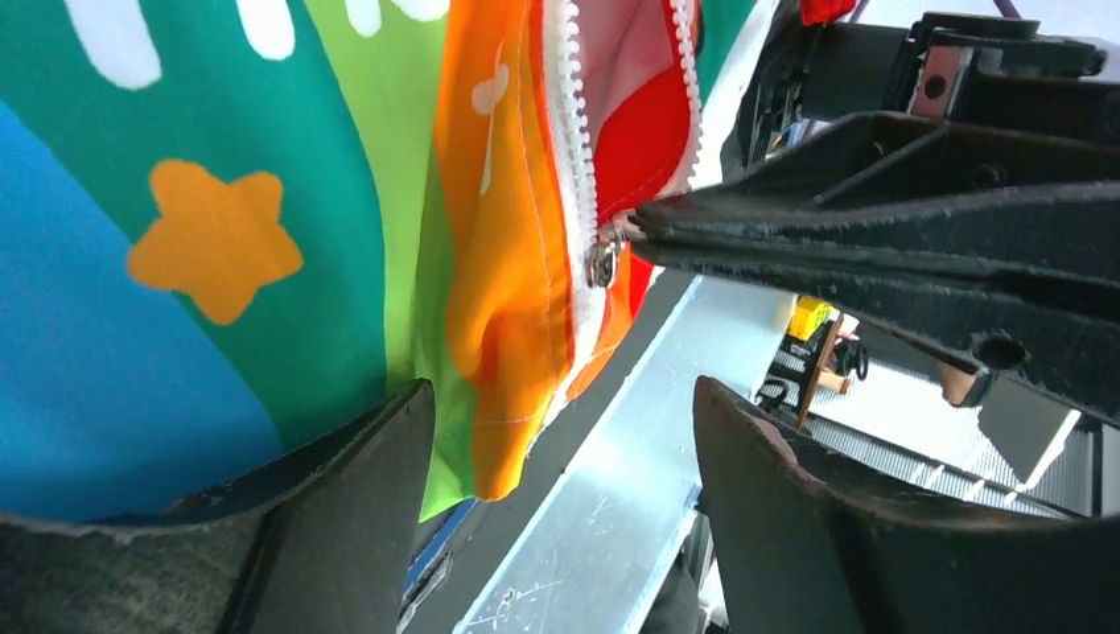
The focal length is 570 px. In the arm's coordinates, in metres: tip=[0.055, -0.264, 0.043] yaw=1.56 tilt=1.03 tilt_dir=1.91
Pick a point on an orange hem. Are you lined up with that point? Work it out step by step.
Orange hem: pixel (509, 396)
Where the gripper would land if lowered vertically: (561, 390)
Error right in the image: about -0.013 m
Error up in the image: about 0.005 m
Image right, in the arm's axes = (cos(yaw), sin(yaw)) = (cos(1.56), sin(1.56)) = (0.011, 1.000)
Image up, in the arm's axes = (-sin(yaw), cos(yaw)) = (-1.000, 0.011)
Move = error right * image right + error up * image up = -0.013 * (0.011, 1.000) + 0.005 * (-1.000, 0.011) = (-0.005, -0.013) m
Target = tip + move = (0.055, -0.264) + (-0.005, -0.013) = (0.050, -0.277) m
Distance to move = sqrt((-0.005)^2 + (-0.013)^2) = 0.014 m
Lined up (within 0.02 m)? 0.014 < 0.02, so yes
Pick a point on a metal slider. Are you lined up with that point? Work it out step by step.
Metal slider: pixel (604, 260)
Where the gripper would land if lowered vertically: (561, 390)
Error right in the image: about 0.017 m
Error up in the image: about 0.032 m
Image right, in the arm's axes = (cos(yaw), sin(yaw)) = (cos(1.56), sin(1.56)) = (0.011, 1.000)
Image up, in the arm's axes = (-sin(yaw), cos(yaw)) = (-1.000, 0.011)
Move = error right * image right + error up * image up = 0.017 * (0.011, 1.000) + 0.032 * (-1.000, 0.011) = (-0.032, 0.017) m
Target = tip + move = (0.055, -0.264) + (-0.032, 0.017) = (0.023, -0.247) m
Distance to move = sqrt((-0.032)^2 + 0.017^2) = 0.036 m
Lined up (within 0.02 m)? 0.036 >= 0.02, so no
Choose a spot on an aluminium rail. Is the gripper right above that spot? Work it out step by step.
Aluminium rail: pixel (621, 462)
Where the gripper would land if lowered vertically: (561, 390)
Error right in the image: about 0.125 m
Error up in the image: about -0.167 m
Image right, in the arm's axes = (cos(yaw), sin(yaw)) = (cos(1.56), sin(1.56)) = (0.011, 1.000)
Image up, in the arm's axes = (-sin(yaw), cos(yaw)) = (-1.000, 0.011)
Move = error right * image right + error up * image up = 0.125 * (0.011, 1.000) + (-0.167) * (-1.000, 0.011) = (0.168, 0.123) m
Target = tip + move = (0.055, -0.264) + (0.168, 0.123) = (0.223, -0.141) m
Distance to move = sqrt(0.168^2 + 0.123^2) = 0.208 m
Lined up (within 0.02 m)? 0.208 >= 0.02, so no
